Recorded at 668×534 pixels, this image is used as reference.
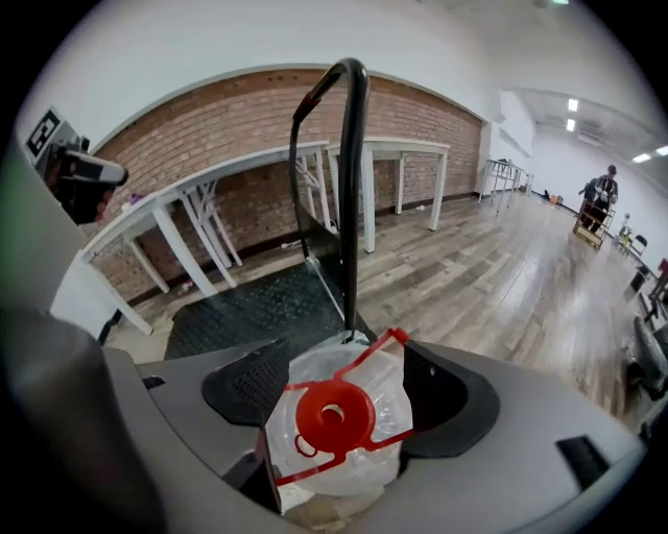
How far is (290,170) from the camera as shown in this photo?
1.784 feet

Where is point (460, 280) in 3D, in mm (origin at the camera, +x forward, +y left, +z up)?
(845, -744, -85)

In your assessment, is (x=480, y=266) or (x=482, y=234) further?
(x=482, y=234)

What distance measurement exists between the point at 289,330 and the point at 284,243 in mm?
1039

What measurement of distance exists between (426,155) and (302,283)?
2.004m

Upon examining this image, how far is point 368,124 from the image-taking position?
1120 mm

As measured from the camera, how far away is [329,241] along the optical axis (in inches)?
12.41

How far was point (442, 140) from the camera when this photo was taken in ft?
4.823

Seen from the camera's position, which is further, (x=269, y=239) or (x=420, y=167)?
(x=420, y=167)

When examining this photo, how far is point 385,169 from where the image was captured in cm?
144.1

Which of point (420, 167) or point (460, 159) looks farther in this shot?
point (460, 159)

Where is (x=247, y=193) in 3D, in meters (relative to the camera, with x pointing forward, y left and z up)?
(1.057, 0.727, 0.568)

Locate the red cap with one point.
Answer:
(332, 415)

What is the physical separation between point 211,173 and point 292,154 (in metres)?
0.379

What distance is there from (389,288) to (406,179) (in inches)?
55.76

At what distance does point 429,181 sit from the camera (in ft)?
5.733

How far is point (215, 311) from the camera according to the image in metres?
0.620

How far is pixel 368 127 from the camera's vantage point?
1.136 metres
